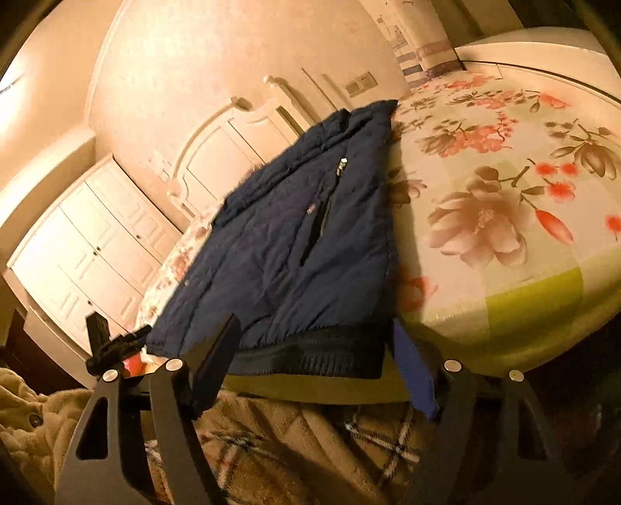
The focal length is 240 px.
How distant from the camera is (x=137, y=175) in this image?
1.94m

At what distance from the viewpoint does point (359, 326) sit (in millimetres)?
110

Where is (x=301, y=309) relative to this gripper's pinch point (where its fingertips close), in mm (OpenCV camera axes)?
(-8, -6, 12)

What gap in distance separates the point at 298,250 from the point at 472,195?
0.498ft

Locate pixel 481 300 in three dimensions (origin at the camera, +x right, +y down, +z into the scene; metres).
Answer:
(0.082, 0.021, 0.095)

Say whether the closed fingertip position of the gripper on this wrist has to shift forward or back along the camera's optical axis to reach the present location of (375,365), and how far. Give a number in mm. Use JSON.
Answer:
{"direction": "back", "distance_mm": 25}

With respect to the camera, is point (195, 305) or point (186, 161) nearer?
point (195, 305)

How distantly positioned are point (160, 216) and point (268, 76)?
6.268 ft

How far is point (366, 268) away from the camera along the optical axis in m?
0.14

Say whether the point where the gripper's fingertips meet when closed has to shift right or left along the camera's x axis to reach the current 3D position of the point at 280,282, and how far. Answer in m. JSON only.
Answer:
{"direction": "left", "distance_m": 0.028}

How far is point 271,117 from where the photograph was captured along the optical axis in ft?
4.09

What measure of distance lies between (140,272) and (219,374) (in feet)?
8.29

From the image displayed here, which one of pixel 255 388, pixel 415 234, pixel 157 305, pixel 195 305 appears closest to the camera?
pixel 415 234

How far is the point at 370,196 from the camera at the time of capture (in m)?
0.18

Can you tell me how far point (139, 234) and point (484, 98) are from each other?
8.902ft

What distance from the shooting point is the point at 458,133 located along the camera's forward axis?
7.96 inches

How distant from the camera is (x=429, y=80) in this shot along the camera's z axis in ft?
1.43

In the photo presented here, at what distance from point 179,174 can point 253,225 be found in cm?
187.1

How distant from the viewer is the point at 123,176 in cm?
189.5

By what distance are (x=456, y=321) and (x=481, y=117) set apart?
25.1 cm

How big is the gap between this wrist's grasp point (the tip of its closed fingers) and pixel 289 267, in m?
0.08

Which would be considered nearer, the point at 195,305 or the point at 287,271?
the point at 287,271

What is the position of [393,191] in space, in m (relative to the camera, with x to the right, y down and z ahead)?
(0.076, -0.062, 0.211)

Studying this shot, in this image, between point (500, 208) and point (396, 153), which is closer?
point (500, 208)

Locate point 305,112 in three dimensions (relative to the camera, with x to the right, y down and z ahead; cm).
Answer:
(-4.0, -84.1, 121.3)

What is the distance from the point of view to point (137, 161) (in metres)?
1.80

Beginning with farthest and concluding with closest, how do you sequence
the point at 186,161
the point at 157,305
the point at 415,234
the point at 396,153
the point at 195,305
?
1. the point at 186,161
2. the point at 157,305
3. the point at 195,305
4. the point at 396,153
5. the point at 415,234
